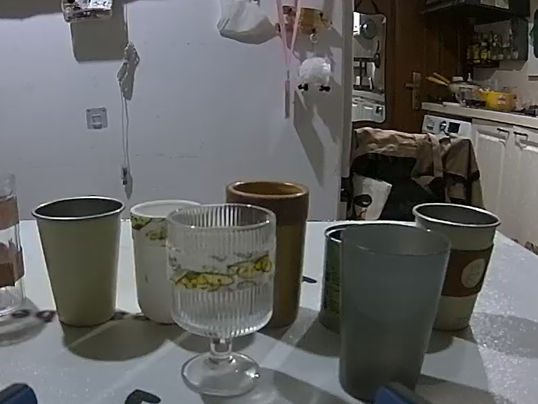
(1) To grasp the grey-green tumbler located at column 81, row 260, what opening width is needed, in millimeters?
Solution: 63 mm.
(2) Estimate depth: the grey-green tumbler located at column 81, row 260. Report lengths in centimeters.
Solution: 42.2 cm.
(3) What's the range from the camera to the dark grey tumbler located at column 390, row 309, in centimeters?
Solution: 30.7 cm.
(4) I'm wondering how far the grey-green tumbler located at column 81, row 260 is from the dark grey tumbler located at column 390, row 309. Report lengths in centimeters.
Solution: 24.8 cm.
